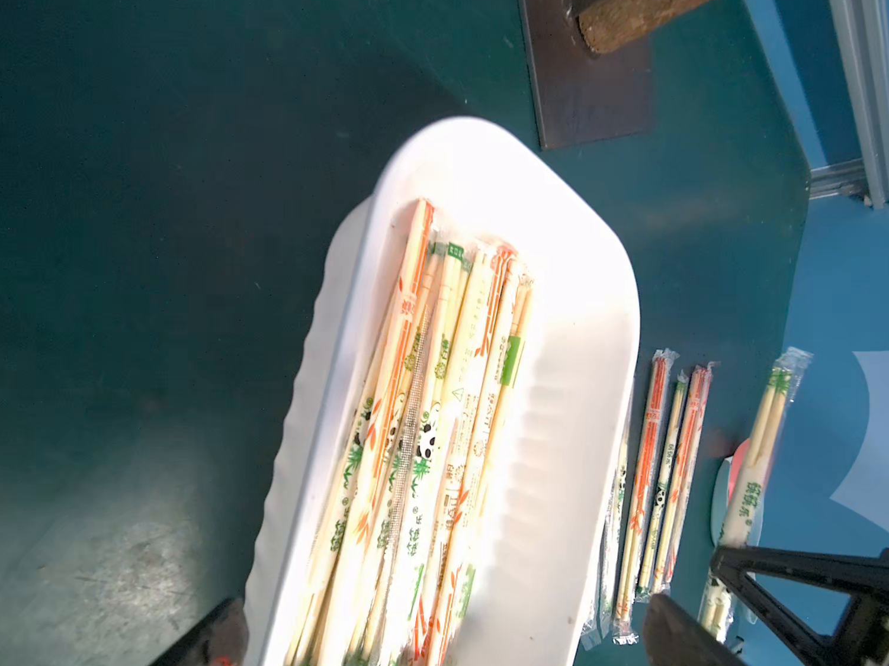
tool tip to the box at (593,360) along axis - 12.8 centimetres
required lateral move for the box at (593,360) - right
